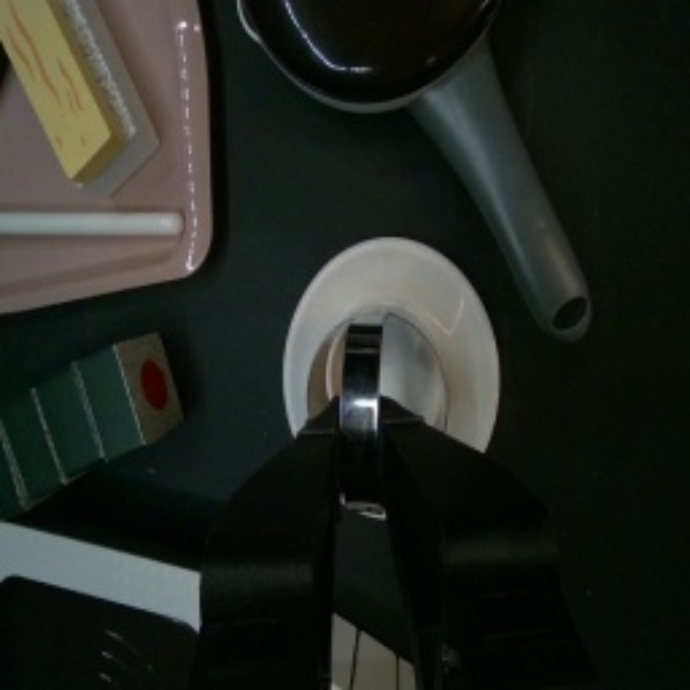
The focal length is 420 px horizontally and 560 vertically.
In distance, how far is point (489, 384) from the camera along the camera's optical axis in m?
0.19

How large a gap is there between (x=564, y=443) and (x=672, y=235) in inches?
3.24

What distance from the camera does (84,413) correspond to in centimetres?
18.8

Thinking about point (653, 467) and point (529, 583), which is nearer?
point (529, 583)

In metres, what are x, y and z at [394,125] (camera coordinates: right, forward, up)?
(0.022, 0.195, 0.077)

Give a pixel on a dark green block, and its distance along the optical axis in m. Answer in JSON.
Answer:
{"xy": [90, 413], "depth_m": 0.188}

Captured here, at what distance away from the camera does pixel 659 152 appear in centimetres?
17.9

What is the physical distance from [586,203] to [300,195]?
0.13 meters

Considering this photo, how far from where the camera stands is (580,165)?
0.604 ft

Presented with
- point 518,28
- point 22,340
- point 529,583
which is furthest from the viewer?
point 22,340

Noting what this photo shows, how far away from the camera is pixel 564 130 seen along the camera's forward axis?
0.602ft

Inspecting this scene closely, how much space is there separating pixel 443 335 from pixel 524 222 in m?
0.05

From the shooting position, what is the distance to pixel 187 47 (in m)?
0.20

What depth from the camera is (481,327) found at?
0.626ft

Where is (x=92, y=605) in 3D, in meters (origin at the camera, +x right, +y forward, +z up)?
(-0.129, 0.213, -0.098)

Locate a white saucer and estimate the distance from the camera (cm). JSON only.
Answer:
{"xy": [448, 305], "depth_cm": 19.1}

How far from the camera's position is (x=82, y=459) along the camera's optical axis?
0.19 meters

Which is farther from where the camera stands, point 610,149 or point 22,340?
point 22,340

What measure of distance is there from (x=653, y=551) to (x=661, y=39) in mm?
172

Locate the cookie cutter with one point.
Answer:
(359, 359)
